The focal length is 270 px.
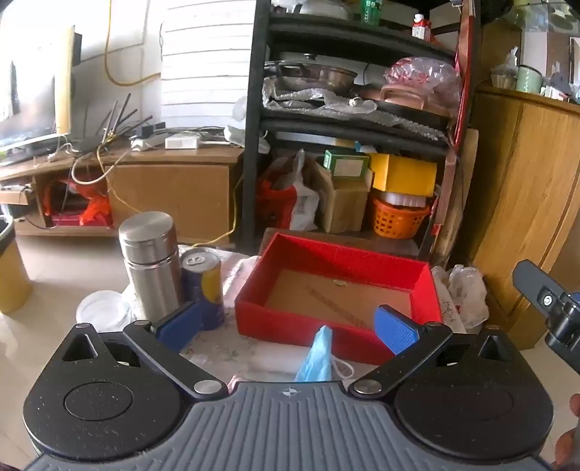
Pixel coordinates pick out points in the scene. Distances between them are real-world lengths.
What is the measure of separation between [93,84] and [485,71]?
5.319 ft

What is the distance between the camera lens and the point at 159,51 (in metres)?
0.80

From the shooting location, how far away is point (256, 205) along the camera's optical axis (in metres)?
0.75

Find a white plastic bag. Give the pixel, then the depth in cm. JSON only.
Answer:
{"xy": [468, 294], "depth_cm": 62.1}

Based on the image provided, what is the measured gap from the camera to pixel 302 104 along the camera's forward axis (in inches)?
23.05

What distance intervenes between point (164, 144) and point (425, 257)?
35.94 inches

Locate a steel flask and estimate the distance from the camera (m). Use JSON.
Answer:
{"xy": [150, 265], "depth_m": 0.248}

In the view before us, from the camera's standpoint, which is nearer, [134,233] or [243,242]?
[134,233]

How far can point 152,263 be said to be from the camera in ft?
0.81

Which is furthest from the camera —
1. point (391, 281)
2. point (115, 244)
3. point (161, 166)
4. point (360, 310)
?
point (115, 244)

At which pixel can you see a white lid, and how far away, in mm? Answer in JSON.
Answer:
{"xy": [103, 310], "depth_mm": 213}

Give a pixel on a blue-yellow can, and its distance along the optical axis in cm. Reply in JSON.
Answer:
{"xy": [204, 286], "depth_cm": 32.0}

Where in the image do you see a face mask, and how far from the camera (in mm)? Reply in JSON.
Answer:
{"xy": [316, 357], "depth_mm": 273}

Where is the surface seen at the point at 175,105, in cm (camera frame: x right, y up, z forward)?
(-43.5, 52.6, 87.1)

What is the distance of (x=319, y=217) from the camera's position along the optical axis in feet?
2.91

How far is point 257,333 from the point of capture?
359 millimetres

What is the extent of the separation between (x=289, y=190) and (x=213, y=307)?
0.47 metres

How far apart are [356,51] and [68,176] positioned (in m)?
1.03

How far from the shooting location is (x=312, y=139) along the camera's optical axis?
992mm

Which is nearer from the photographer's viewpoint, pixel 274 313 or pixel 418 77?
pixel 274 313

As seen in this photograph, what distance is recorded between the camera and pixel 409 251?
32.74 inches

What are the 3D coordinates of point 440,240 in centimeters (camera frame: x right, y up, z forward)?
(48.9, 1.2, 78.1)

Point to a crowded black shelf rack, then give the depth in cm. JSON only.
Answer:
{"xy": [348, 120], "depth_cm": 60.6}
